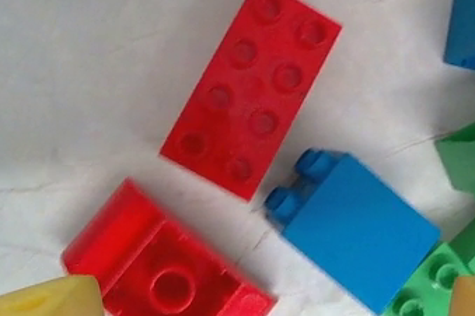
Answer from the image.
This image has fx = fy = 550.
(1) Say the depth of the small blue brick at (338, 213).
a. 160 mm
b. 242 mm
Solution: a
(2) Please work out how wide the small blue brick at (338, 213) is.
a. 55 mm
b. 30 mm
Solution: b
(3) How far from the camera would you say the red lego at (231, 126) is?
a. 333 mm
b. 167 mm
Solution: b
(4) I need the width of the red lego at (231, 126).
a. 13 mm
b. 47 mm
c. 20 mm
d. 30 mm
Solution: d
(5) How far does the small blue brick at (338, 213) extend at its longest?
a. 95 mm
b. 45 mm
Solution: b
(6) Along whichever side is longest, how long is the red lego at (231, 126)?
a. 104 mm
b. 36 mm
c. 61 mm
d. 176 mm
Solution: c
